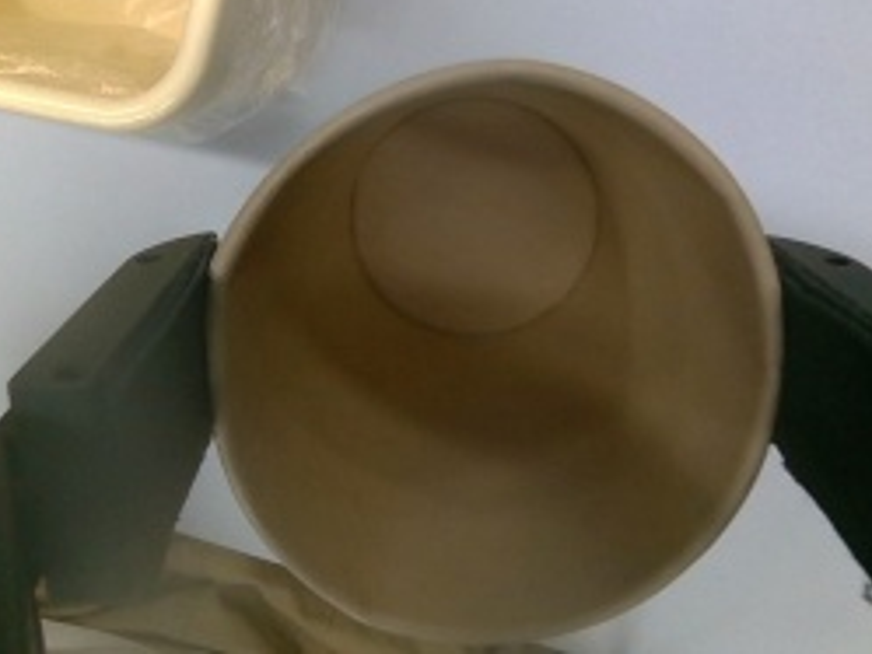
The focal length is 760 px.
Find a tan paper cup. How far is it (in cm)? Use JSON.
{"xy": [499, 295], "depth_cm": 16.4}
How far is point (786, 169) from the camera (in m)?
0.328
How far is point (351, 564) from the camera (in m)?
0.086
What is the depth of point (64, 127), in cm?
35.3
